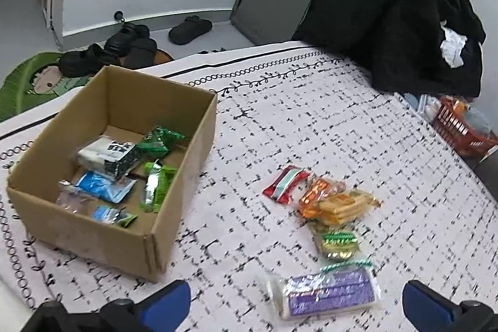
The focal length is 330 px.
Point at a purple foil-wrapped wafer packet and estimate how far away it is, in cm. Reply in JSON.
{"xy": [341, 287], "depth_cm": 33.8}
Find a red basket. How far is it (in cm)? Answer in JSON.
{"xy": [470, 145], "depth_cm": 65.1}
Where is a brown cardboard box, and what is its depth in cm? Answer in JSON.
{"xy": [123, 103], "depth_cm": 35.5}
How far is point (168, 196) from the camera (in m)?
0.246
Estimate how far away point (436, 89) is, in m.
0.739
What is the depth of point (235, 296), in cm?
31.9
